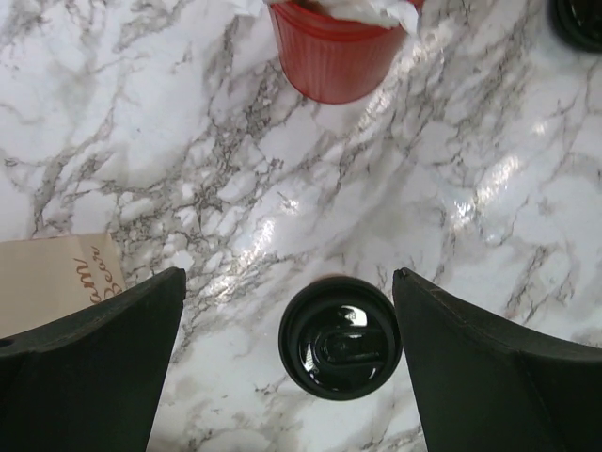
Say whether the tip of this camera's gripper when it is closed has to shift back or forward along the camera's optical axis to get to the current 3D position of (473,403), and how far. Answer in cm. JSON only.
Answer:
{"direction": "back", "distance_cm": 6.8}

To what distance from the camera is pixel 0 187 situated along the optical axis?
1.175 feet

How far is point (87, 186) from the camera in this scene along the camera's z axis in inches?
13.97

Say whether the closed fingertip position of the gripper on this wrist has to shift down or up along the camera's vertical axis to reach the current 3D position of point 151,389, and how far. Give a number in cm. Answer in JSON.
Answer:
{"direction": "down", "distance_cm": 3.2}

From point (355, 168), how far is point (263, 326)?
175 millimetres

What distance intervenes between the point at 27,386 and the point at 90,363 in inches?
0.75

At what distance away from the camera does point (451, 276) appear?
0.348m

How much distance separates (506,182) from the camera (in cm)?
34.0

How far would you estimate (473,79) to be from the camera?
1.100ft

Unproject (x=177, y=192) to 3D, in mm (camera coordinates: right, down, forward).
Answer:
(-121, -36, 352)

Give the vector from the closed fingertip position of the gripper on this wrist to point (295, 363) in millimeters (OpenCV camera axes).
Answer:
(1, 72, 102)

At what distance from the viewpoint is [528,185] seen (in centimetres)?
34.0

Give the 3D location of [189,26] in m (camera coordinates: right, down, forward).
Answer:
(-0.107, -0.190, 0.341)

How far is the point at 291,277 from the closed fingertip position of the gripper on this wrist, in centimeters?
20.6

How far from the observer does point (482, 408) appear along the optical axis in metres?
0.077

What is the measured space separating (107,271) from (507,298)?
0.376 metres

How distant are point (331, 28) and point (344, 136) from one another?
140 mm

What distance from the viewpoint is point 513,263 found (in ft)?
1.133

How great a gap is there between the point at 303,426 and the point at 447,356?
0.316 m

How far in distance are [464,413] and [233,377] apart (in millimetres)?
314

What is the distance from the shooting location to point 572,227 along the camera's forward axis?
0.341m

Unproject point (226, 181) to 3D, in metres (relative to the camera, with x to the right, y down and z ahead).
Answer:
(-0.073, -0.047, 0.350)
